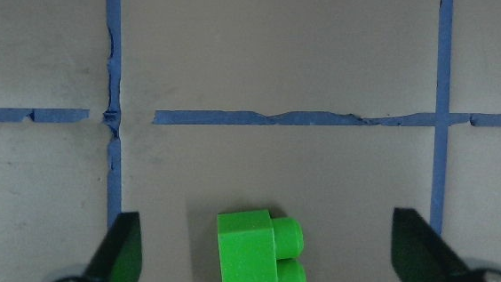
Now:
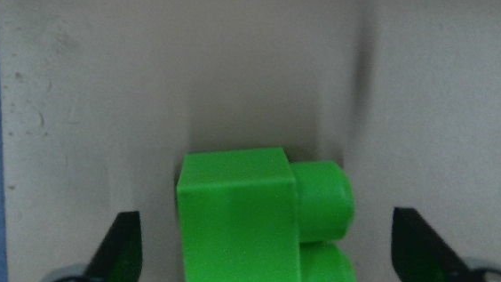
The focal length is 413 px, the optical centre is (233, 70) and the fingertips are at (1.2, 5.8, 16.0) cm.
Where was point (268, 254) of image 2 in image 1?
[261, 266]
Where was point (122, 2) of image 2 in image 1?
[184, 138]
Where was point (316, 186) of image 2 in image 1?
[284, 230]
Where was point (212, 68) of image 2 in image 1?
[231, 170]
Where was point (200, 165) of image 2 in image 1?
[225, 221]
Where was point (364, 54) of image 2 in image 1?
[307, 161]
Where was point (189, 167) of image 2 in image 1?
[220, 222]
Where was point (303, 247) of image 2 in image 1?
[278, 262]
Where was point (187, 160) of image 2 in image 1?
[219, 218]
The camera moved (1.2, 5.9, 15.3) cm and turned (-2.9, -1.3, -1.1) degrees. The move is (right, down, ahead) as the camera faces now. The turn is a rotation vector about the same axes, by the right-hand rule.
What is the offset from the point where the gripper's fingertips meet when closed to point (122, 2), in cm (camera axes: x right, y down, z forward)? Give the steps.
In image 1: (184, 138)
Lens distortion: small
Corrected for the turn = (184, 138) rotated by (2.9, 1.3, 1.1) degrees = (193, 116)
Disparity in y = 116 - 2 = 114 px
Pixels from centre = 116 - 70 = 46 px
Depth = (focal length * move down - pixels from centre * move ahead) / disparity = (413 * 5.9 - 46 * 15.3) / 114 = (2436.7 - 703.8) / 114 = 1732.9 / 114 = 15.2 cm
Right of the camera = (x - centre x) * depth / focal length = (122 - 233) * 15.2 / 413 = -4.1 cm
Down from the camera = (y - centre y) * depth / focal length = (2 - 70) * 15.2 / 413 = -2.5 cm
From the fingertips = (right, down, depth) - fingertips = (-4.1, -2.5, 15.2) - (1.2, 5.8, 16.0) = (-5.3, -8.3, -0.8) cm
Between the fingers? no
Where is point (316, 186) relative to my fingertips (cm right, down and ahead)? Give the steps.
In image 1: (284, 230)
Lens distortion: small
Corrected for the turn = (284, 230) rotated by (2.9, 1.3, 1.1) degrees = (290, 208)
Disparity in x = 290 - 316 = -26 px
Pixels from centre = 290 - 233 = 57 px
Depth = (focal length * move right - pixels from centre * move ahead) / disparity = (413 * 1.2 - 57 * 15.3) / (-26) = (495.6 - 872.1) / (-26) = -376.5 / (-26) = 14.5 cm
Right of the camera = (x - centre x) * depth / focal length = (316 - 233) * 14.5 / 413 = 2.9 cm
Down from the camera = (y - centre y) * depth / focal length = (186 - 70) * 14.5 / 413 = 4.1 cm
From the fingertips = (right, down, depth) - fingertips = (2.9, 4.1, 14.5) - (1.2, 5.8, 16.0) = (1.7, -1.7, -1.5) cm
Between the fingers? no
